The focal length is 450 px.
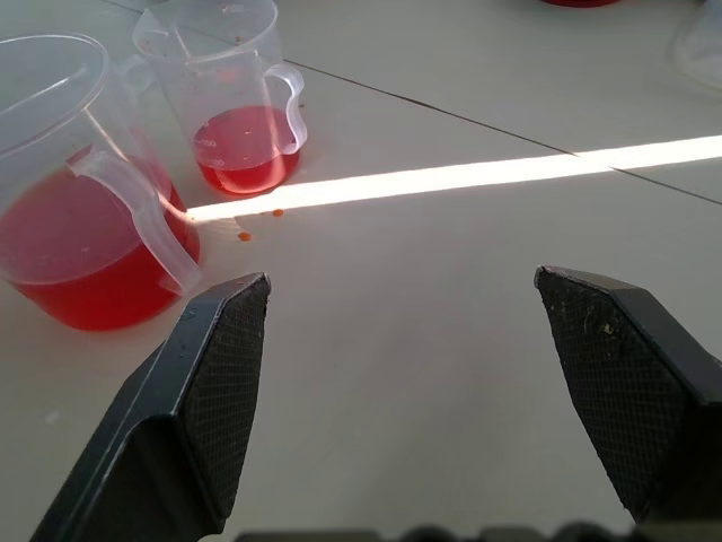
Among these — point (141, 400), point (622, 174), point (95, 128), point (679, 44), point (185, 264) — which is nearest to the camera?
point (141, 400)

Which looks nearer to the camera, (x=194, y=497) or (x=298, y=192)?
(x=194, y=497)

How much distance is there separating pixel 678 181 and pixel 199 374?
0.980 feet

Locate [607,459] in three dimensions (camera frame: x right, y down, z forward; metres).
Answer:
(0.043, 0.032, 0.074)

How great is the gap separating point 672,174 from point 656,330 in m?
0.254

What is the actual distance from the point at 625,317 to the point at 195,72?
21.6 centimetres

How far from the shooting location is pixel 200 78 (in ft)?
0.721

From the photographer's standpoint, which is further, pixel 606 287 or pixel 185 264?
pixel 185 264

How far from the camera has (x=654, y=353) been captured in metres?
0.063

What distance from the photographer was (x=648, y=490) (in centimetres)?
6.5

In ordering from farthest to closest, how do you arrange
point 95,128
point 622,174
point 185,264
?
point 622,174 > point 185,264 > point 95,128

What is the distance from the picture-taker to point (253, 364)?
86 millimetres

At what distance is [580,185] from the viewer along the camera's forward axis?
264 mm

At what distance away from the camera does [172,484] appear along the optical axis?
0.060 metres

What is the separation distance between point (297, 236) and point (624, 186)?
7.66 inches

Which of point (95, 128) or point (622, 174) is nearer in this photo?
point (95, 128)

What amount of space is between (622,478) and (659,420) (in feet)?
0.047

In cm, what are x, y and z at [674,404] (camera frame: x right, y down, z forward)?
(4.3, 1.8, 5.9)

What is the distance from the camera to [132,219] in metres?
0.178

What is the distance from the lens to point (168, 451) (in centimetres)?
5.8

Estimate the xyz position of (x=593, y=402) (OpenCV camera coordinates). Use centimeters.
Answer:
(4.2, 2.3, 7.8)

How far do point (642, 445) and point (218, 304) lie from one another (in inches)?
2.73

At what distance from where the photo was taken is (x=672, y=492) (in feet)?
0.202
